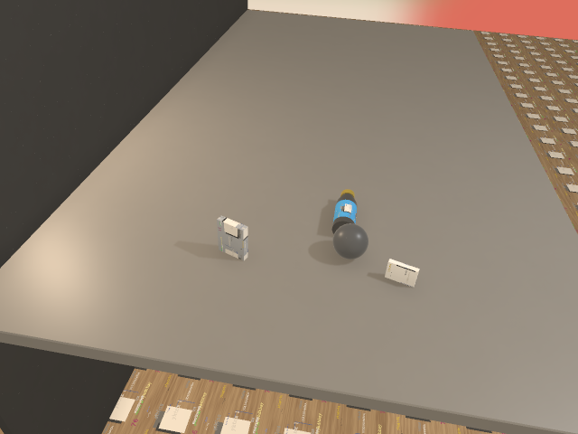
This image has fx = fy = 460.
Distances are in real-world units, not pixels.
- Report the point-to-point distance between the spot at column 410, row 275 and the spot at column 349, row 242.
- approx. 12.1 cm
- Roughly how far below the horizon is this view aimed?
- approx. 38°
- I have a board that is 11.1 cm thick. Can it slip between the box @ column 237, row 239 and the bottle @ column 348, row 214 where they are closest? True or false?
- true
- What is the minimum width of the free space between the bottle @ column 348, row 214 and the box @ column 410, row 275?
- approx. 10.5 cm
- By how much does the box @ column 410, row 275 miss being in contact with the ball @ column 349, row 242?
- approx. 4.8 cm
